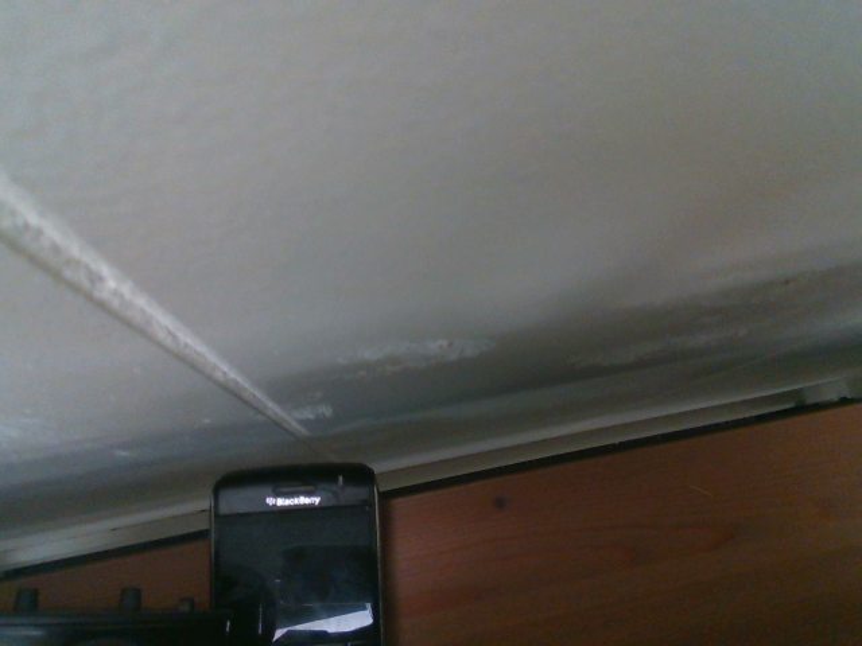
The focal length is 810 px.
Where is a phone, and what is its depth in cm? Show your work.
Position in the image: (298, 579)
Edge pixels: (212, 555), (379, 555)
Size in the image = 379 − 212 = 167 px
Physical size ≈ 5.6 cm
Depth = focal length × physical size ÷ size in the image = 810 × 5.6 ÷ 167 = 27.2 cm
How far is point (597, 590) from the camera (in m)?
0.302
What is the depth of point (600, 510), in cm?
30.8
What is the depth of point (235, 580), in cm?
27.7
